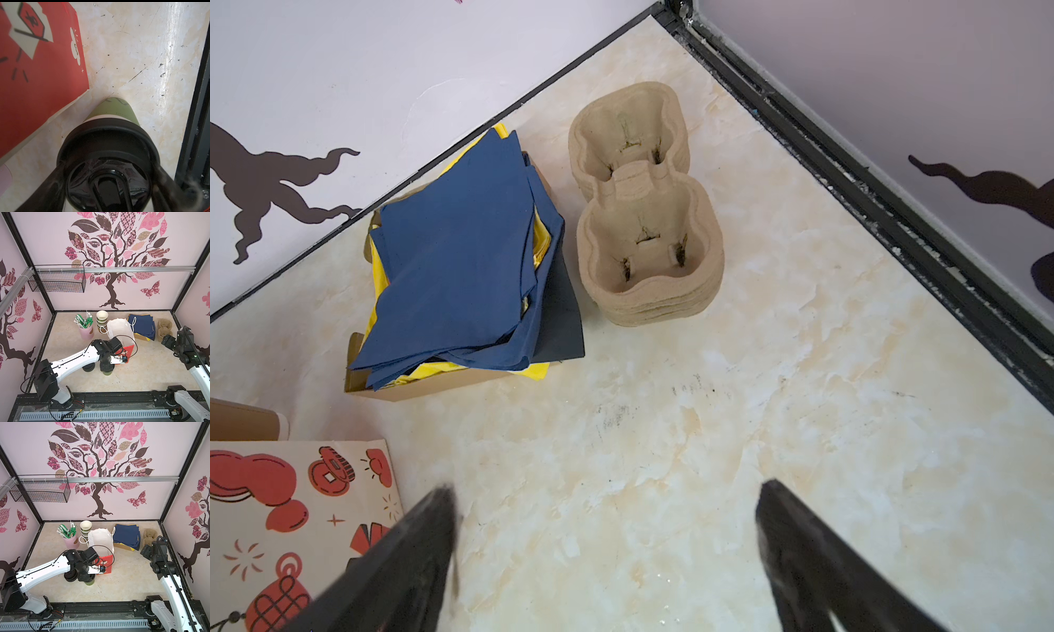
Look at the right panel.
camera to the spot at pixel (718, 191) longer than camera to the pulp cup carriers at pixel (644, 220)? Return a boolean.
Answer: True
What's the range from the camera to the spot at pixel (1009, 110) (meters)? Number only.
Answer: 0.252
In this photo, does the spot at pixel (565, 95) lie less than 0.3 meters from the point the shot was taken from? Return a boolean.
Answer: False
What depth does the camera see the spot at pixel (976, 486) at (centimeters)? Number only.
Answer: 25.1
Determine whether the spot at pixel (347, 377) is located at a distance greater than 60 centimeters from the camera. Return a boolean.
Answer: False
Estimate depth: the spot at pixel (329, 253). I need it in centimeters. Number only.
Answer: 47.6
